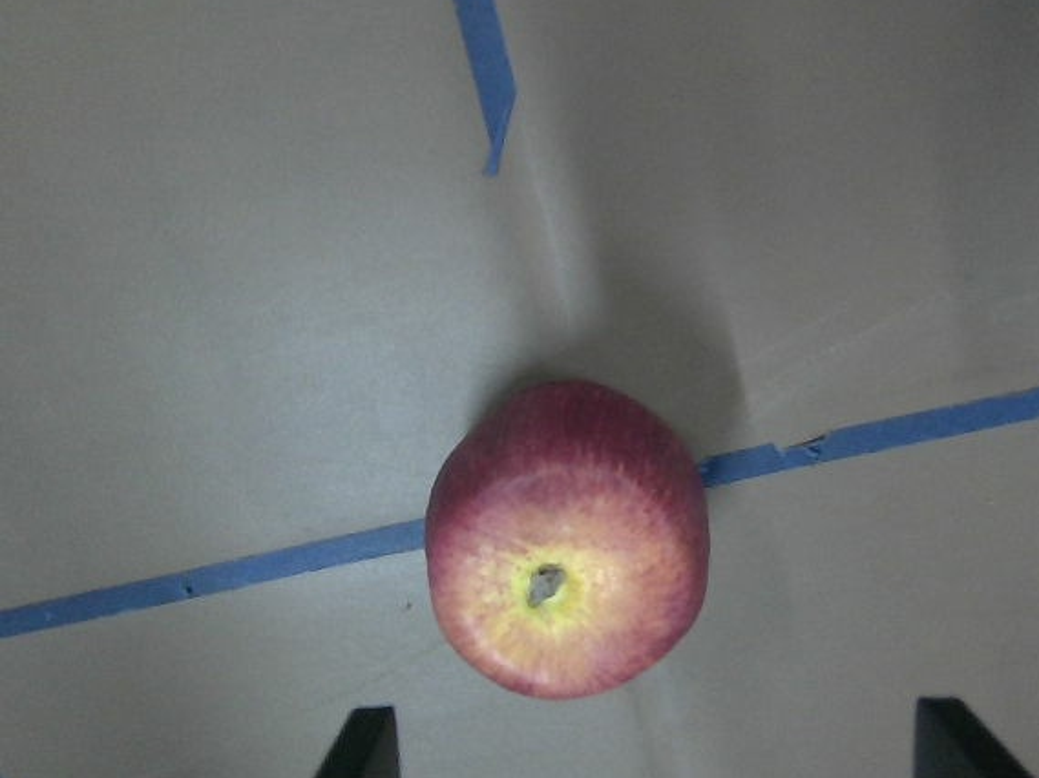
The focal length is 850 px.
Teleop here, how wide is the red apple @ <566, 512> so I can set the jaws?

67 mm wide.

